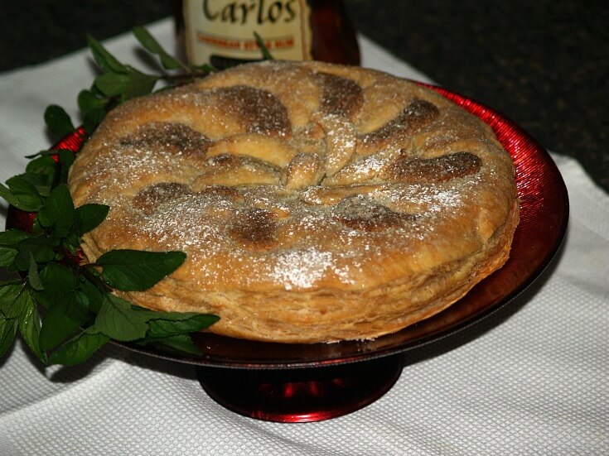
Question: Taking depth into account, what's the distance between the green mint leaf located at (137, 267) and pixel (381, 223)?
a: 4 centimeters
b: 2 centimeters
c: 7 centimeters
d: 13 centimeters
Answer: d

Question: What's the length of the vector from the cake stand pedestal base located at (302, 389) to the round puff pastry located at (301, 200)?
a: 3 centimeters
b: 11 centimeters
c: 6 centimeters
Answer: b

Question: Find the real distance, not the image one, between pixel (311, 213) and pixel (218, 81).
a: 3 centimeters
b: 16 centimeters
c: 5 centimeters
d: 9 centimeters
Answer: b

Question: For this image, determine the depth of pixel (218, 81).
a: 79 centimeters
b: 38 centimeters
c: 19 centimeters
d: 9 centimeters
Answer: a

Question: From where this photo was taken, how far away is the cake stand pedestal base located at (302, 389)?
a: 46 centimeters
b: 71 centimeters
Answer: b

